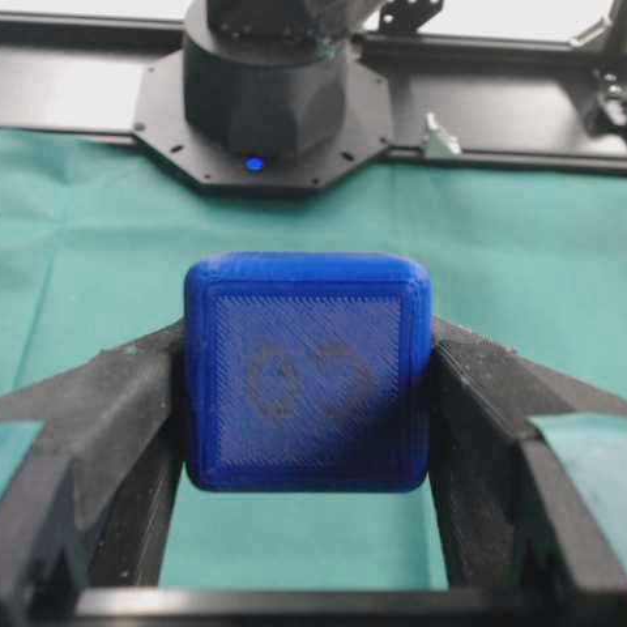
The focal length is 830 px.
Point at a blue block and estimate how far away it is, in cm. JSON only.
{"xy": [308, 349], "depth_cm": 14.2}
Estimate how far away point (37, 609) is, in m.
0.088
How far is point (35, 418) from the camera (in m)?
0.103
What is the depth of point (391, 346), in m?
0.141
